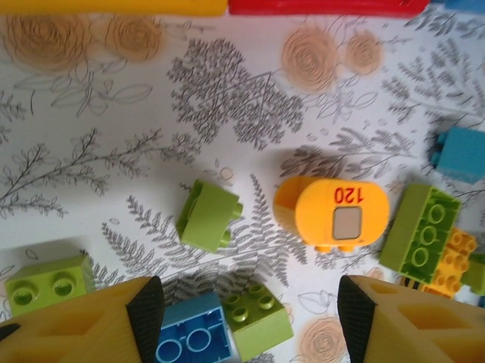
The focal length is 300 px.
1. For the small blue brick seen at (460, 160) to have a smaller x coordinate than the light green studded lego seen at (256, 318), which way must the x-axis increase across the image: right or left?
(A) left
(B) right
(A)
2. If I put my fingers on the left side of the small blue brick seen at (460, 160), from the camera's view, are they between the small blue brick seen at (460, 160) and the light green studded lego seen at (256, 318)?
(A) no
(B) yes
(B)
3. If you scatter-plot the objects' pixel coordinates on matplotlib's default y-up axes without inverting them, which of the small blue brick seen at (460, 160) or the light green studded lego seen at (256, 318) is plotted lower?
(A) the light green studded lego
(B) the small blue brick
(B)
